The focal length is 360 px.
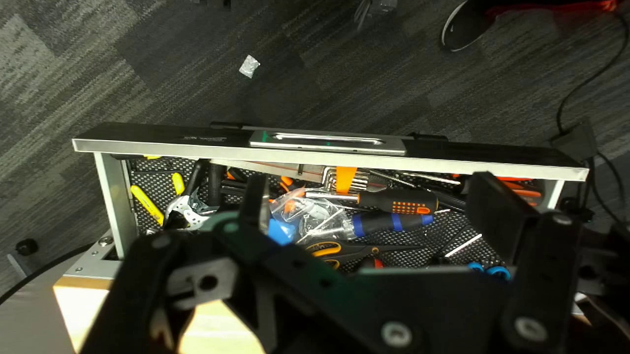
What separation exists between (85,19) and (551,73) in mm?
1563

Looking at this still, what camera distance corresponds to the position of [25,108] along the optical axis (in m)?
1.398

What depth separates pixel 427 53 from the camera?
3.825ft

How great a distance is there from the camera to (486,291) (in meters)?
0.086

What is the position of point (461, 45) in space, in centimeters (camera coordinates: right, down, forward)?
(45.8, -42.0, 114.2)

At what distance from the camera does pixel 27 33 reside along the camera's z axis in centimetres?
127.5

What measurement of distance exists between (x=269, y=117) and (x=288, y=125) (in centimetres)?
7.3

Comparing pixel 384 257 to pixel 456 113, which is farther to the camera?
pixel 456 113

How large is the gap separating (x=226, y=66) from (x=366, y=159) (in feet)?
3.135

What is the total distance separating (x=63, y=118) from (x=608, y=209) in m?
2.100

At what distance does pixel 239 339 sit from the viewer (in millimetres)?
498

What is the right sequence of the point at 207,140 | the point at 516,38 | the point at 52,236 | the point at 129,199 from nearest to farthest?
the point at 207,140
the point at 129,199
the point at 516,38
the point at 52,236

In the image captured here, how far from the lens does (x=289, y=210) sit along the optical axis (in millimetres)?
537

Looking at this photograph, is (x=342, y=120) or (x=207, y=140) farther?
(x=342, y=120)

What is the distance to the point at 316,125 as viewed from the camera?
1.310 m

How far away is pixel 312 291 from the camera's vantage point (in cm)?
7.9

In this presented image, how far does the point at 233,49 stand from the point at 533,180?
3.409 ft

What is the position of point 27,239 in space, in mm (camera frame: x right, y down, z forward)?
(-1311, 278, 1643)

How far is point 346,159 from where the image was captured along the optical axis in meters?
0.467

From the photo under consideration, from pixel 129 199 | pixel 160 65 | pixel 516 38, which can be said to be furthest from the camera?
pixel 160 65

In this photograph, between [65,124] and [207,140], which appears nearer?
[207,140]

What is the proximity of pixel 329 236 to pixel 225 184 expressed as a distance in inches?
6.97

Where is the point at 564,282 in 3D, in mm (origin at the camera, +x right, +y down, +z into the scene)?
(55, 23, 80)
